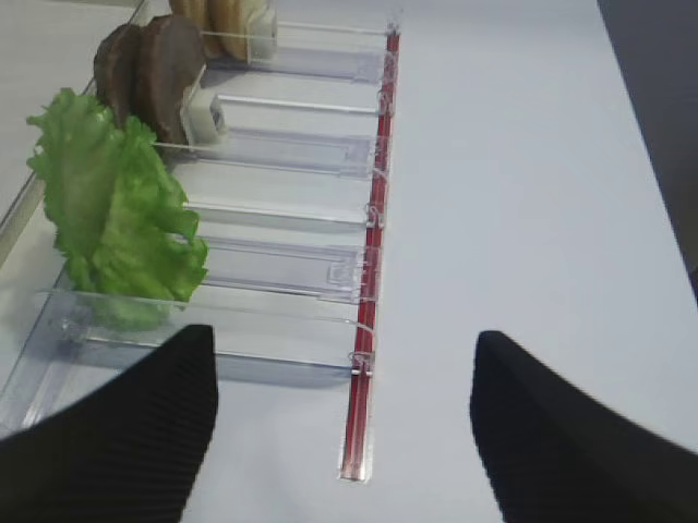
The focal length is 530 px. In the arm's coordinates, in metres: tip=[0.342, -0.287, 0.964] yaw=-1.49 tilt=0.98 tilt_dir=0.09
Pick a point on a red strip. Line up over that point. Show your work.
Red strip: pixel (357, 420)
Going straight down, the gripper lands at: (355, 490)
Error right in the image ≈ 0.001 m
Error up in the image ≈ 0.034 m
Image right, in the arm's axes = (cos(yaw), sin(yaw)) = (cos(-1.49), sin(-1.49)) = (0.081, -0.997)
Image up, in the arm's axes = (-sin(yaw), cos(yaw)) = (0.997, 0.081)
Move = error right · image right + error up · image up = 0.001 · (0.081, -0.997) + 0.034 · (0.997, 0.081) = (0.034, 0.002) m
Target = tip + move = (0.342, -0.287) + (0.034, 0.002) = (0.376, -0.285) m
Distance to move = √(0.034² + 0.002²) = 0.034 m
Lined up before moving (within 0.02 m)? 0.034 ≥ 0.02, so no
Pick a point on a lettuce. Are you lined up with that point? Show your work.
Lettuce: pixel (127, 240)
Going straight down, the gripper lands at: (355, 490)
Error right in the image ≈ -0.118 m
Error up in the image ≈ 0.112 m
Image right, in the arm's axes = (cos(yaw), sin(yaw)) = (cos(-1.49), sin(-1.49)) = (0.081, -0.997)
Image up, in the arm's axes = (-sin(yaw), cos(yaw)) = (0.997, 0.081)
Move = error right · image right + error up · image up = -0.118 · (0.081, -0.997) + 0.112 · (0.997, 0.081) = (0.102, 0.127) m
Target = tip + move = (0.342, -0.287) + (0.102, 0.127) = (0.444, -0.160) m
Distance to move = √(0.102² + 0.127²) = 0.163 m
Lined up (within 0.02 m)? 0.163 ≥ 0.02, so no
